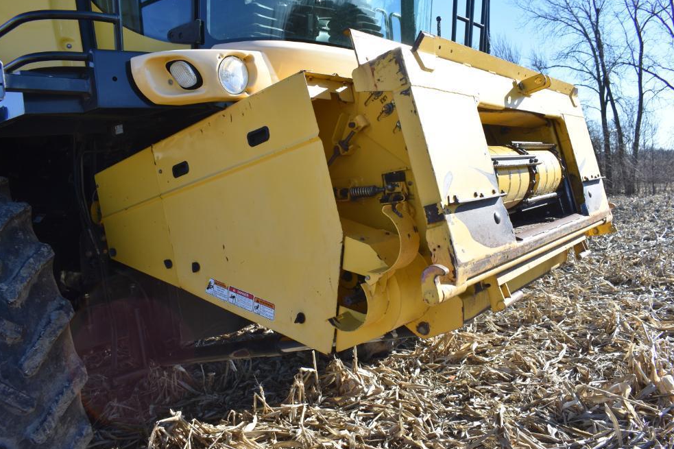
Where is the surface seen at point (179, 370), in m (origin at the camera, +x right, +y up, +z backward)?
(-0.84, -0.78, -2.84)

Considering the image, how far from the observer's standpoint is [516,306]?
3772mm

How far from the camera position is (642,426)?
201 centimetres

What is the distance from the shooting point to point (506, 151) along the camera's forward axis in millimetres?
2822

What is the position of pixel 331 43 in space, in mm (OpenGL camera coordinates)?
(-27, 894, -2618)

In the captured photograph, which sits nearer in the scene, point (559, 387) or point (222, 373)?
point (559, 387)

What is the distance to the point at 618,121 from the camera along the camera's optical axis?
1760cm

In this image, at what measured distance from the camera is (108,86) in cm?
193

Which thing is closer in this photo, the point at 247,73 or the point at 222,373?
the point at 247,73

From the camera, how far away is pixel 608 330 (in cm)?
306

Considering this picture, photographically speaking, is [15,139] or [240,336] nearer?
[15,139]

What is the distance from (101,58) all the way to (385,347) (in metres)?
2.04

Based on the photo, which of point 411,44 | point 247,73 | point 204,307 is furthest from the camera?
point 411,44

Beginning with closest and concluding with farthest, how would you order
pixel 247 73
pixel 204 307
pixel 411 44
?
pixel 247 73 → pixel 204 307 → pixel 411 44

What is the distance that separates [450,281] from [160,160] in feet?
4.45

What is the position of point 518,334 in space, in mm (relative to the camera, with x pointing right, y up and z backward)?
(1097, -662, -3202)

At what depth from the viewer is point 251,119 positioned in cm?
203

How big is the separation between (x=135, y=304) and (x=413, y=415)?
1.50 meters

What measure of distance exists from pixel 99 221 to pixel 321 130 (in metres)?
1.32

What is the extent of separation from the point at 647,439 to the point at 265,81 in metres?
2.01

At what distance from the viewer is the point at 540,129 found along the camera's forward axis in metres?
3.39

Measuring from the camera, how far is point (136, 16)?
2438 millimetres

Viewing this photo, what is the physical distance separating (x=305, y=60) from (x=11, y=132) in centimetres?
127
